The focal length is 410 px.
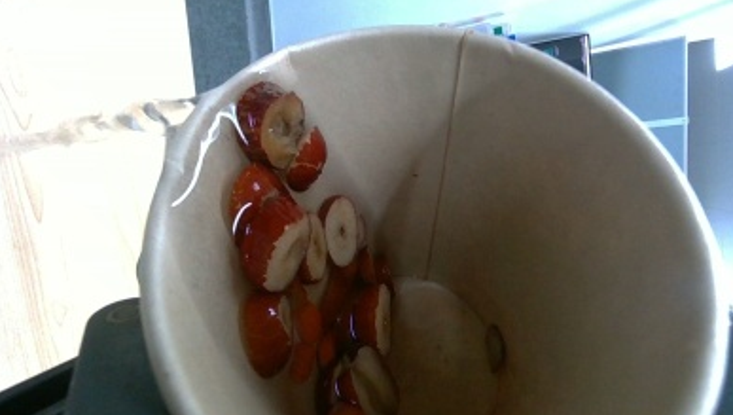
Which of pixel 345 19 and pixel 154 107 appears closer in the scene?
pixel 154 107

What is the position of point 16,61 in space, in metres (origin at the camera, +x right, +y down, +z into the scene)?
(-0.268, -0.111, 0.302)

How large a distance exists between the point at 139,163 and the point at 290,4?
1.384m

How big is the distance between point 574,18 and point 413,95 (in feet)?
5.357

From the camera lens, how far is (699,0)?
1.400 meters

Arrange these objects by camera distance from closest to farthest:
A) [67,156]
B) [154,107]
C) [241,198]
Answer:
[241,198]
[67,156]
[154,107]

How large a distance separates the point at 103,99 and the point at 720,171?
2024 mm

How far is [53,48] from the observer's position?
12.94 inches

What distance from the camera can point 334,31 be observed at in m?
1.509

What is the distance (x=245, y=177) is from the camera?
79 mm

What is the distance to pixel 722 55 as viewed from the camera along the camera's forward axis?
1580 millimetres

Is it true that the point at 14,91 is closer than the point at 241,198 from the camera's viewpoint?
No

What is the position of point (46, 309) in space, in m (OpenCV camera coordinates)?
(-0.251, 0.080, 0.313)

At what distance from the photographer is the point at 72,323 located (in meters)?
0.331

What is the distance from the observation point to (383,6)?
143.0 centimetres

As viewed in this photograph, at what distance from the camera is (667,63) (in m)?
1.634

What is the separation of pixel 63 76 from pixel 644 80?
6.388 ft

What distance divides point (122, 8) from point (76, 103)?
116 millimetres

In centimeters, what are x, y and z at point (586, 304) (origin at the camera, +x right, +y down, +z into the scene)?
(4.1, 1.8, 7.9)

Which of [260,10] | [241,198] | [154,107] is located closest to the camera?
[241,198]

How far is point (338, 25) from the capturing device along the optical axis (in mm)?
1500

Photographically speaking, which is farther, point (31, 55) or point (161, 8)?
point (161, 8)

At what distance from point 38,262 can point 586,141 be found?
38.1 cm
